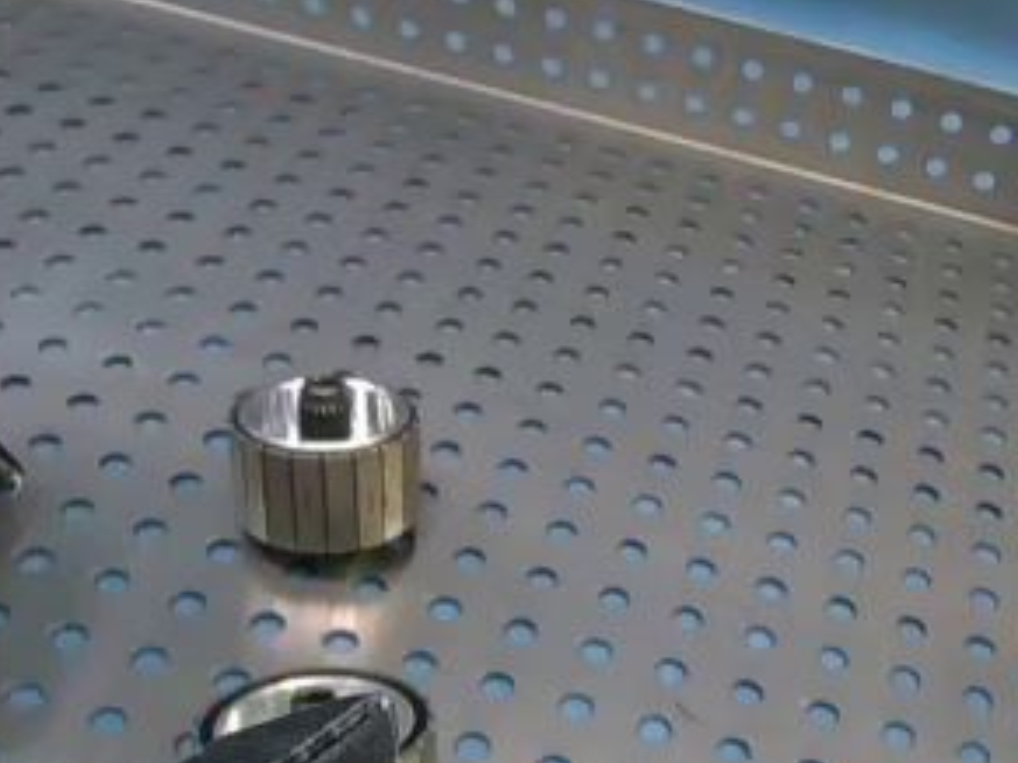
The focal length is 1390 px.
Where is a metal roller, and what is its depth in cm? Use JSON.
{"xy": [320, 442], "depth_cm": 25.5}
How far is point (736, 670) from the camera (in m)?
0.27
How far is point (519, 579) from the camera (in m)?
0.28
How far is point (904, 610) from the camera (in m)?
0.29
